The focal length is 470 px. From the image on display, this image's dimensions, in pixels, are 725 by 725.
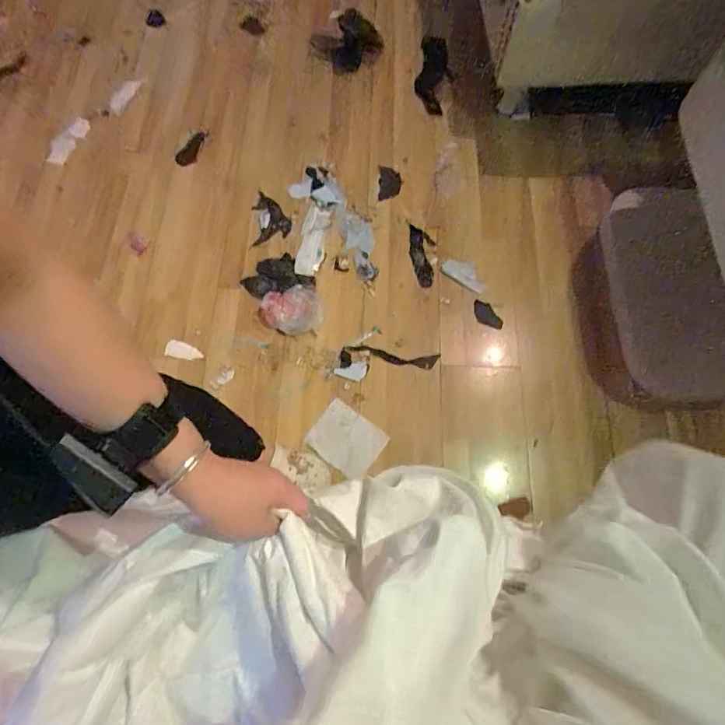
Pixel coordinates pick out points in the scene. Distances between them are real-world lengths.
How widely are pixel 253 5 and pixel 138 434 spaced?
1.43 metres

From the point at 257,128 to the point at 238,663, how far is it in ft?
4.17

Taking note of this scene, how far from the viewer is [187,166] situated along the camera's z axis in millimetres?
1338

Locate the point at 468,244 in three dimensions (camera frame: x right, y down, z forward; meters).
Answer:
(0.332, -0.368, 1.461)

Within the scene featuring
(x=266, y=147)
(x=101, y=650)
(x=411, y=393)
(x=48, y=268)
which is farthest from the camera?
(x=266, y=147)

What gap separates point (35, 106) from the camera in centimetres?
127.3

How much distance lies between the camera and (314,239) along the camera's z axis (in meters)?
1.30

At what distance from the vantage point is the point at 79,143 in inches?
51.89

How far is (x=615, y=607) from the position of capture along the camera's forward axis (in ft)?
1.24

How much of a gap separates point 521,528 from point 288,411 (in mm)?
715

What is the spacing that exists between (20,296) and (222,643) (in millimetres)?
363

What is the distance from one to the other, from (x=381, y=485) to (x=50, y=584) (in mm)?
348

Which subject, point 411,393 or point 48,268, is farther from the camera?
point 411,393

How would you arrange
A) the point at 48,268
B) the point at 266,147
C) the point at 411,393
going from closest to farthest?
the point at 48,268 < the point at 411,393 < the point at 266,147

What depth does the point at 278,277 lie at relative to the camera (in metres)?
1.28

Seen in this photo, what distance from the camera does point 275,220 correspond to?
1.29 metres

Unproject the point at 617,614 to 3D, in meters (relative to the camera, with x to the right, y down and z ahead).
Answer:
(0.202, 0.200, 0.371)

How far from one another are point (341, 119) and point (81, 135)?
0.75 m

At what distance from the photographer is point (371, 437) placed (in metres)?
1.13

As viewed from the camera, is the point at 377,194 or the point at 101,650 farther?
the point at 377,194

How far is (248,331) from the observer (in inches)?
48.41

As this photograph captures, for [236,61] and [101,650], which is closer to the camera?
[101,650]

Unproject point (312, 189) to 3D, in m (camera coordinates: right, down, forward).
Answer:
(-0.142, -0.491, 1.325)
